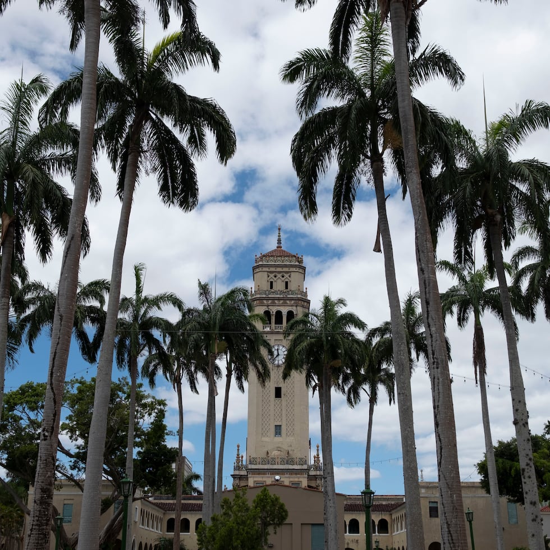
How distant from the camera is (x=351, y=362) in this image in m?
41.2

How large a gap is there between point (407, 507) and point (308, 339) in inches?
869

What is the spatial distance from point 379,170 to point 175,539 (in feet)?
89.7

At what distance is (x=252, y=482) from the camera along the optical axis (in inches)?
2682

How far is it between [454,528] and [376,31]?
1604 centimetres

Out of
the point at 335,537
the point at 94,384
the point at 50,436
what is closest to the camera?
the point at 50,436

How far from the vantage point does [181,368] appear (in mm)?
43500

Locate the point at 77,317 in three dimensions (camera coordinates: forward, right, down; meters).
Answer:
(38.38, -10.47, 2.24)

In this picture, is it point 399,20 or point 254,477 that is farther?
point 254,477

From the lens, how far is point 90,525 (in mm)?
18453

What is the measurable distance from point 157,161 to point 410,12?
10045mm

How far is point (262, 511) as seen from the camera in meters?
37.5

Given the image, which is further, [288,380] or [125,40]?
[288,380]

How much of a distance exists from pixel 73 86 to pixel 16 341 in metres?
16.6

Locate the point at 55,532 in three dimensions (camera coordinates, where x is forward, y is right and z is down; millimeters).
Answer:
(40312, -12183, 14336)

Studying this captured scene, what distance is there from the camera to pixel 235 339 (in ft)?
134

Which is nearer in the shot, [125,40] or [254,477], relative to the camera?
[125,40]

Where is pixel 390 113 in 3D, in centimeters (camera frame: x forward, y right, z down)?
(2314, 368, -515)

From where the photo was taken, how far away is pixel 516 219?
27297mm

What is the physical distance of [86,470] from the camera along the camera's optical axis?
63.6 feet

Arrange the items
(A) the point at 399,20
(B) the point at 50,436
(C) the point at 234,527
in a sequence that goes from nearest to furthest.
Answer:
(B) the point at 50,436 → (A) the point at 399,20 → (C) the point at 234,527

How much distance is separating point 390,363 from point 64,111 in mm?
28098

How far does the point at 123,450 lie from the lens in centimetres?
4859
